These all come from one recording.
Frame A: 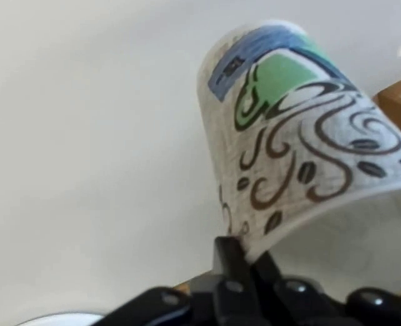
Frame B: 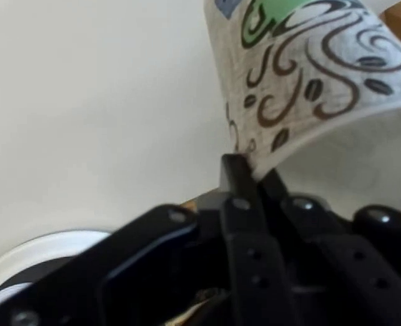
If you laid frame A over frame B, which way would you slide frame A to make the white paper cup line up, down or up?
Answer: up
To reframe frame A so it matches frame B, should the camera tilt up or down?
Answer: down
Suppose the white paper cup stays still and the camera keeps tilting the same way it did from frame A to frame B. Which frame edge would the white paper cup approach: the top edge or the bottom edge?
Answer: the top edge
